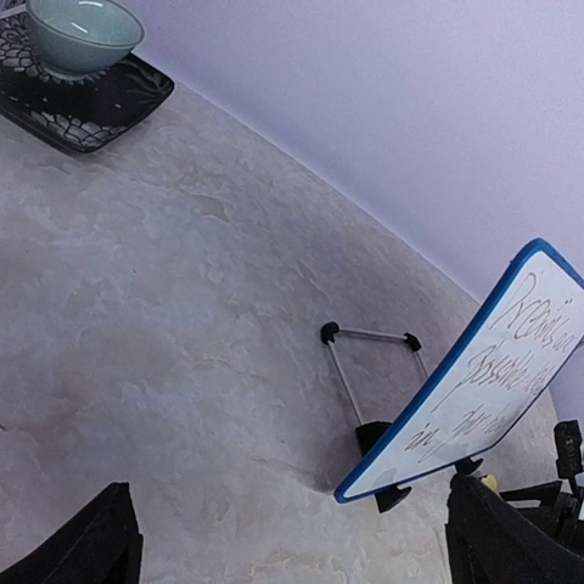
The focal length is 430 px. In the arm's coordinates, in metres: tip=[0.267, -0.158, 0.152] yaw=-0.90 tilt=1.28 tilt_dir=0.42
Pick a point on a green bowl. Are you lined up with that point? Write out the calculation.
Green bowl: at (100, 27)
Going straight down, the gripper lands at: (109, 546)
Error right in the image: about -0.159 m
Error up in the image: about 0.401 m
Image right, in the arm's axes = (cos(yaw), sin(yaw)) = (cos(-0.90), sin(-0.90)) = (0.622, -0.783)
Image up, in the arm's axes = (-sin(yaw), cos(yaw)) = (0.783, 0.622)
Move = error right * image right + error up * image up = -0.159 * (0.622, -0.783) + 0.401 * (0.783, 0.622) = (0.215, 0.374) m
Goal = tip + move = (0.267, -0.158) + (0.215, 0.374) = (0.482, 0.216) m
Distance to move = sqrt(0.215^2 + 0.374^2) = 0.431 m
Lined up (within 0.02 m)? 0.431 >= 0.02, so no
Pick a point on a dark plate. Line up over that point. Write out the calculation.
Dark plate: at (79, 116)
Going straight down, the gripper lands at: (109, 546)
Error right in the image: about -0.119 m
Error up in the image: about 0.304 m
Image right, in the arm's axes = (cos(yaw), sin(yaw)) = (cos(-0.90), sin(-0.90)) = (0.622, -0.783)
Image up, in the arm's axes = (-sin(yaw), cos(yaw)) = (0.783, 0.622)
Move = error right * image right + error up * image up = -0.119 * (0.622, -0.783) + 0.304 * (0.783, 0.622) = (0.164, 0.282) m
Goal = tip + move = (0.267, -0.158) + (0.164, 0.282) = (0.431, 0.124) m
Distance to move = sqrt(0.164^2 + 0.282^2) = 0.326 m
Lined up already (within 0.02 m)? 0.326 >= 0.02, so no
